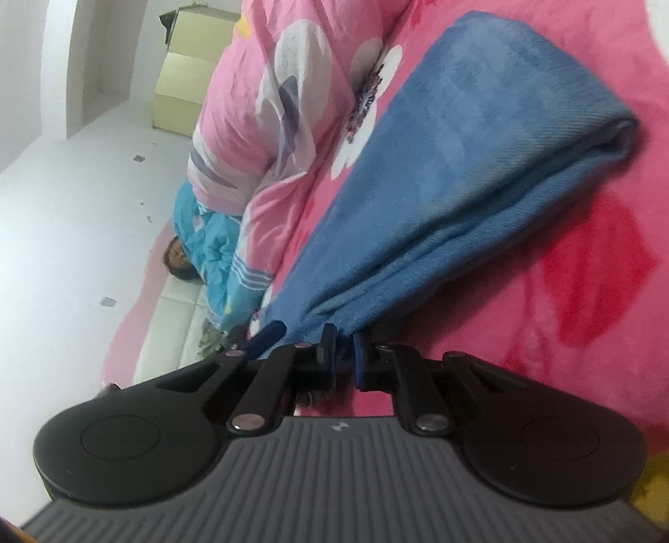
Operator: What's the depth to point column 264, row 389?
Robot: I'd estimate 2.7 inches.
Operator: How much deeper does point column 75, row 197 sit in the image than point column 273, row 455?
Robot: It's 58.7 inches deeper.
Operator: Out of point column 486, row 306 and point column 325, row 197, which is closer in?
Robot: Point column 486, row 306, by the look of it.
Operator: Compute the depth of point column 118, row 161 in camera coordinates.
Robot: Somewhere near 74.1 inches.
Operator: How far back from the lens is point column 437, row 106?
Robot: The depth is 6.4 inches.
